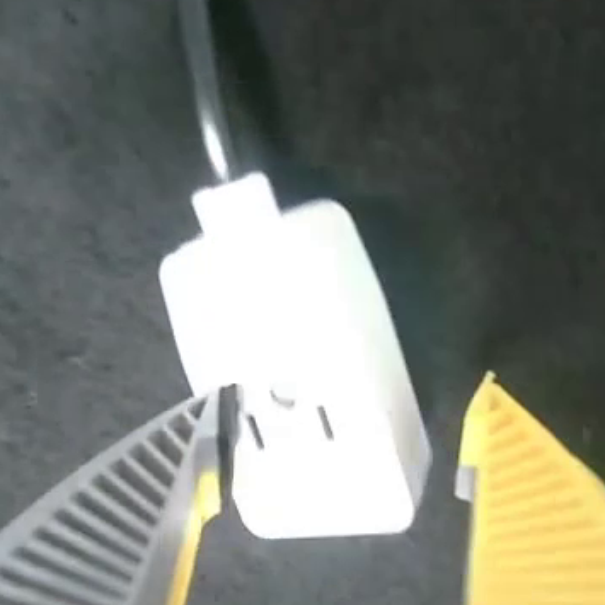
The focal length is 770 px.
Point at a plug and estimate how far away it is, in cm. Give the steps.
Location: (276, 309)
Opposite edges: (233, 181), (351, 534)
Apparent size = √((351 - 233)² + (534 - 181)²) = 372 px
Actual size ≈ 6.2 cm
Depth = focal length × actual size / apparent size = 770 × 6.2 / 372 = 12.8 cm
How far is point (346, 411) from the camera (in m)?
0.123
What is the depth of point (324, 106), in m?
0.122
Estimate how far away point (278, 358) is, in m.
0.123
